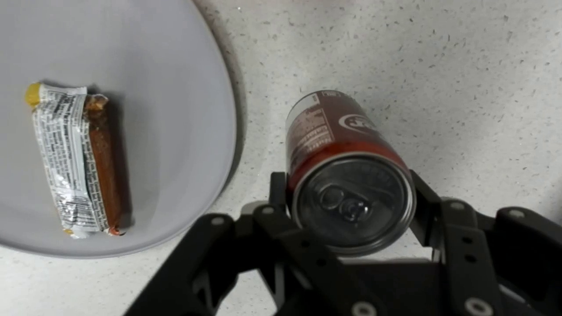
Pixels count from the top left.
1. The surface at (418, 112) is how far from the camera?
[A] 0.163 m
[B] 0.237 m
[B]
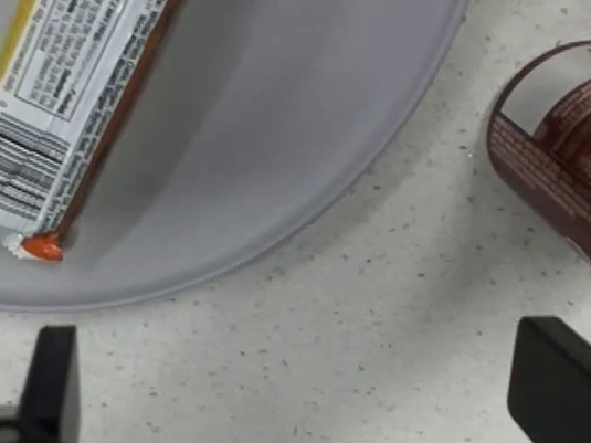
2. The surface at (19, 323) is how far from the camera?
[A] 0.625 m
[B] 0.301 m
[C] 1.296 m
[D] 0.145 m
[B]
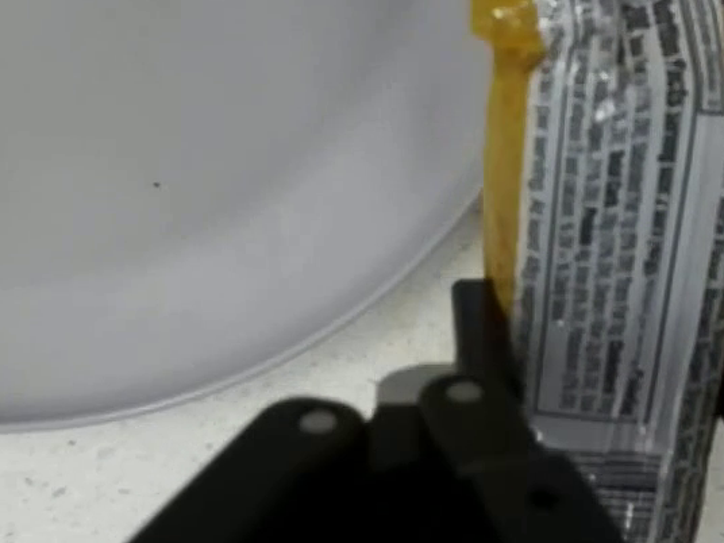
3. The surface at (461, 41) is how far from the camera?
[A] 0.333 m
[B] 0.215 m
[B]
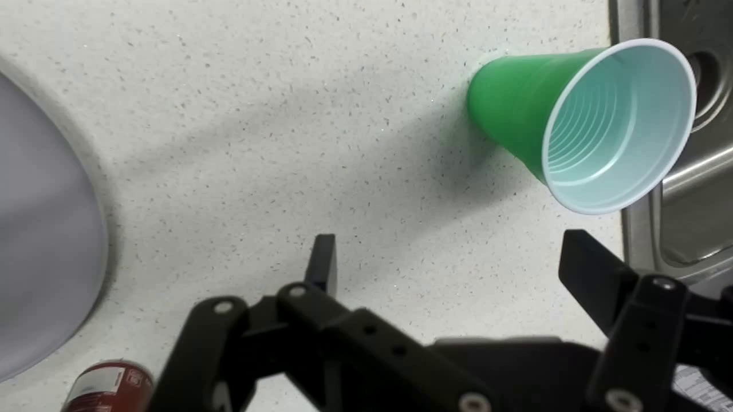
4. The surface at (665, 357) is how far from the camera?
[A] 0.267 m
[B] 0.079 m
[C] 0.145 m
[B]
